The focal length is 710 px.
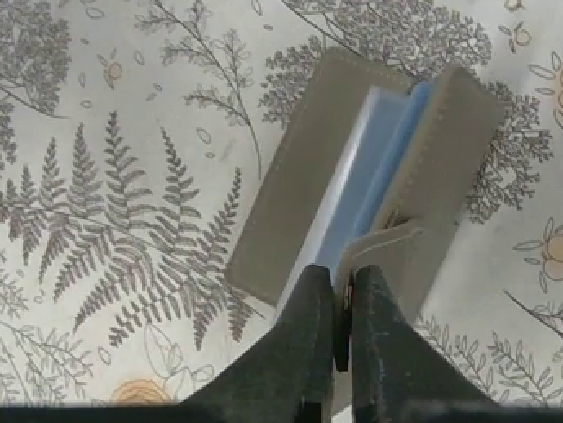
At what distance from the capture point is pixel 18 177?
35.6cm

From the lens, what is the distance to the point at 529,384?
243 mm

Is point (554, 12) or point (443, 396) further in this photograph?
point (554, 12)

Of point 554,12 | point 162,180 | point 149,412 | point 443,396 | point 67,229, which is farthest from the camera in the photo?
point 67,229

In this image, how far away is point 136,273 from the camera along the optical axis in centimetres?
32.2

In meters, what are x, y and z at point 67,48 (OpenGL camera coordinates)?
(-0.101, 0.078, -0.346)

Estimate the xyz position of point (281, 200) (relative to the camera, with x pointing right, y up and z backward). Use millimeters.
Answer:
(1, 5, -286)

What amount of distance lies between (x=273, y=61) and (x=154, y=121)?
0.063 meters

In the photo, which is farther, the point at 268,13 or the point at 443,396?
the point at 268,13

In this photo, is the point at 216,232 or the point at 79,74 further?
the point at 79,74

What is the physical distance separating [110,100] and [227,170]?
7.2cm

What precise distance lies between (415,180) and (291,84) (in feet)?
0.385

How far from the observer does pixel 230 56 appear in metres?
0.305

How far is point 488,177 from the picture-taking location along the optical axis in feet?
0.830

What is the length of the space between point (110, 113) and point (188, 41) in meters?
0.051

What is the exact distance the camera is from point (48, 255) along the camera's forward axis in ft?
1.132

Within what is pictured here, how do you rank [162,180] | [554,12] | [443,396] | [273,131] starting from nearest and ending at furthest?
[443,396], [554,12], [273,131], [162,180]

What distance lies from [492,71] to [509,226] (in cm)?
5.7

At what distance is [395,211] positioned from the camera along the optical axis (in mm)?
185

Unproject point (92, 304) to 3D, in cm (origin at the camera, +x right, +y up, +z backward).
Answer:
(-8.5, -4.2, -33.2)

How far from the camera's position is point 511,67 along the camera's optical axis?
0.820ft

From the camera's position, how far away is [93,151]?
1.100 ft
